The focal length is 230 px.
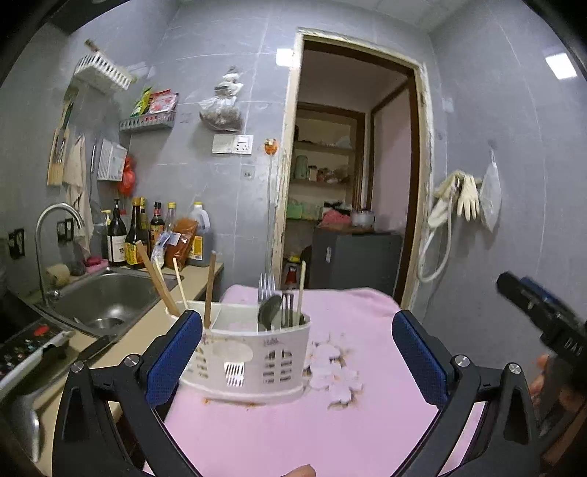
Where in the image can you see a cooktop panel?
(25,345)

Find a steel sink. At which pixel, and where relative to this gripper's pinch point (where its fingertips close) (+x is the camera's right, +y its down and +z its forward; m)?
(106, 297), offset (-0.674, 0.146, 0.452)

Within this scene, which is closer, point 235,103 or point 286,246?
point 235,103

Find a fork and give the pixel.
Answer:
(266, 290)

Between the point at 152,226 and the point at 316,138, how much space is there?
6.177ft

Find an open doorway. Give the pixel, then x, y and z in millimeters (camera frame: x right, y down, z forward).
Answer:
[348, 165], at (566, -859, 2213)

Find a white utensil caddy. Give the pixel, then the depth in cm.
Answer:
(253, 352), 23.7 cm

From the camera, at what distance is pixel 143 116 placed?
676mm

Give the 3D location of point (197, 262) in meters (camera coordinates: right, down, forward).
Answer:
(-0.378, 0.059, 0.824)

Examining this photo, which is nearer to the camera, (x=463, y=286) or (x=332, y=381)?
(x=332, y=381)

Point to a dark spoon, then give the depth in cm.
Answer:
(269,312), 27.4 cm

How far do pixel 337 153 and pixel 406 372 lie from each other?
2249mm

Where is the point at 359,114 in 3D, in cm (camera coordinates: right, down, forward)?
(68.4, -140.0, 200.9)

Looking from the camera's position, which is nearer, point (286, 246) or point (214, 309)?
point (214, 309)

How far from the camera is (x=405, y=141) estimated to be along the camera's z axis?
135.9cm

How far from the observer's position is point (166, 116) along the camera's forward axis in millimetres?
712

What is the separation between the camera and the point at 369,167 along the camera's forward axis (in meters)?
2.00

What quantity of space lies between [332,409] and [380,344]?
21.4cm

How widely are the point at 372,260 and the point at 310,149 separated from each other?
1377 mm

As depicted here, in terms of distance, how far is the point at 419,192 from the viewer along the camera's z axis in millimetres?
1014

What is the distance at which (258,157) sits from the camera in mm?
874

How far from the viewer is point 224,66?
76.5 cm

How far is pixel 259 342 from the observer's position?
23.6 centimetres
